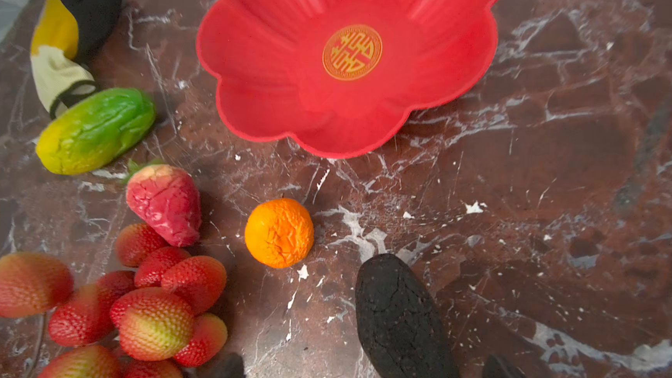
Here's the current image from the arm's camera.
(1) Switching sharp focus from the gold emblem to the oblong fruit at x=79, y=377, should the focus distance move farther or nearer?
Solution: nearer
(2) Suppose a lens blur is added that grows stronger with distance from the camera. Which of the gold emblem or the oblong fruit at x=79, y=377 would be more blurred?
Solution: the gold emblem
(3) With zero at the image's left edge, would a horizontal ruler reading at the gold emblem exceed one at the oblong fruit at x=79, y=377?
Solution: yes
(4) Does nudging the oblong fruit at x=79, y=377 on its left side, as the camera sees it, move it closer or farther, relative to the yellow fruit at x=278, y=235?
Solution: closer
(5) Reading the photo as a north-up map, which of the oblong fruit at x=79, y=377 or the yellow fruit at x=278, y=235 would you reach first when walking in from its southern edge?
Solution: the oblong fruit
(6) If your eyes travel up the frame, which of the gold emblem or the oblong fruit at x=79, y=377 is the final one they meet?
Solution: the gold emblem
